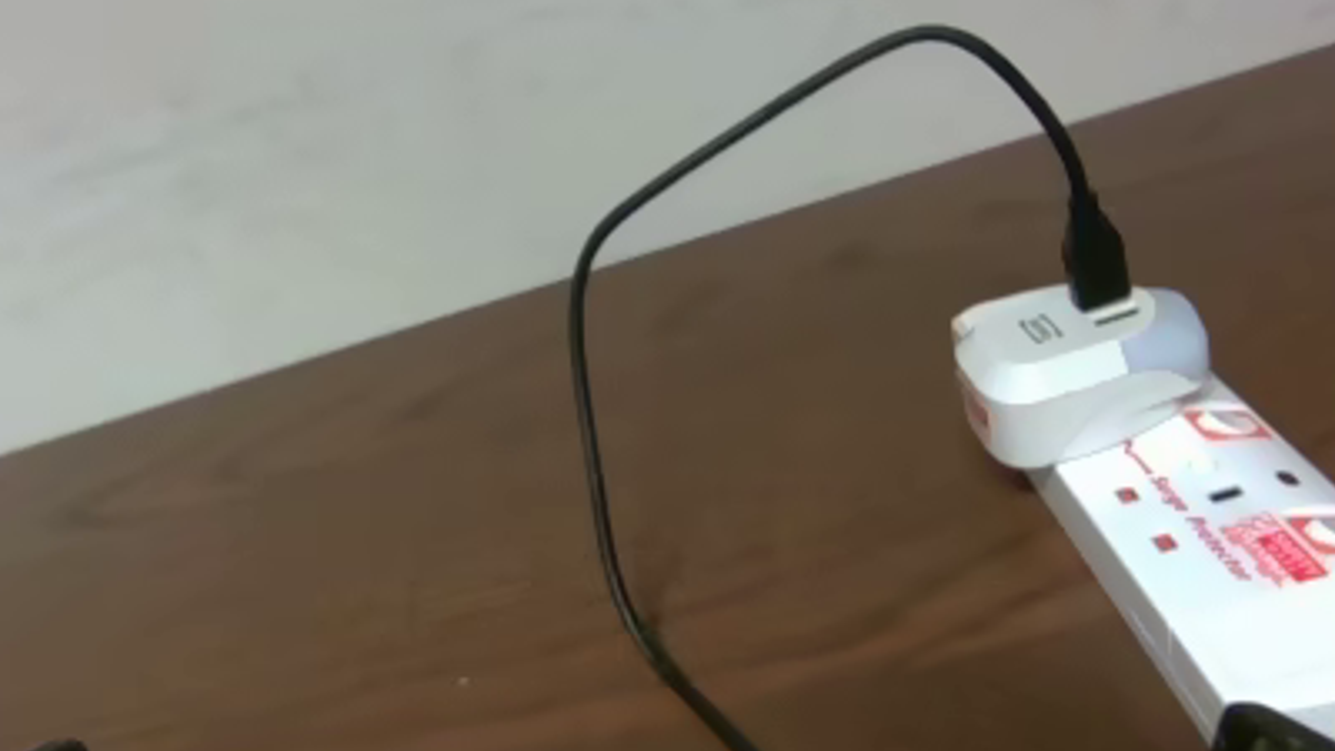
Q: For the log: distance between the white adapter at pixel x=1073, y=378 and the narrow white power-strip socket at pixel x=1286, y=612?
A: approx. 8.8 cm
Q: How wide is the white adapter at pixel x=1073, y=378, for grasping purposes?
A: approx. 7.0 cm
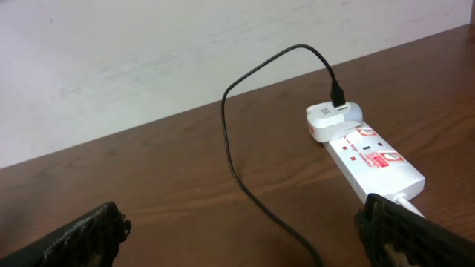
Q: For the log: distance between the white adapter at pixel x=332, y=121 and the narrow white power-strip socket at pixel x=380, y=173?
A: approx. 8.8 cm
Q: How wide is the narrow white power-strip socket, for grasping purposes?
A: approx. 6.7 cm
